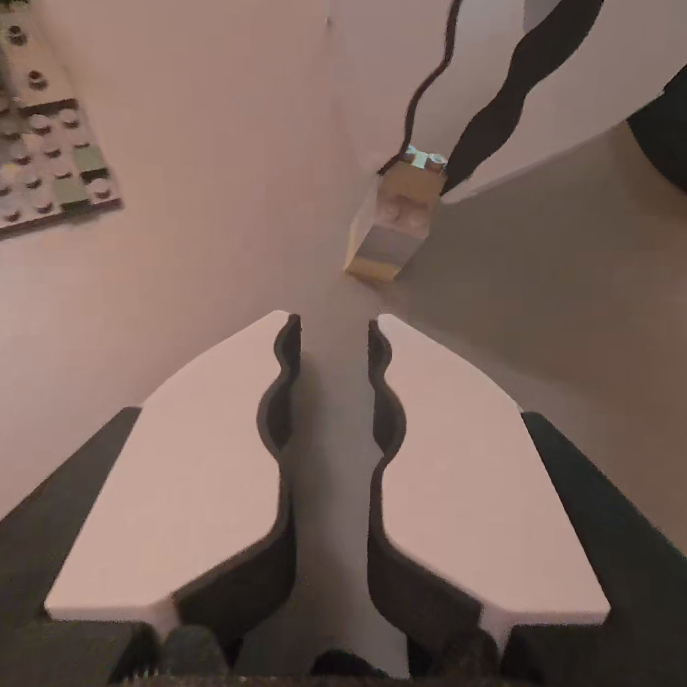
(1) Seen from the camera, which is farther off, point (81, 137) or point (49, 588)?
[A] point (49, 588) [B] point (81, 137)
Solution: [B] point (81, 137)
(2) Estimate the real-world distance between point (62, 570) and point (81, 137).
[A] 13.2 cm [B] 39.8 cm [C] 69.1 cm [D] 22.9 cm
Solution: [A] 13.2 cm
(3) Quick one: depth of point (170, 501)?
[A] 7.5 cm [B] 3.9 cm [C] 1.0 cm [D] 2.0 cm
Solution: [A] 7.5 cm
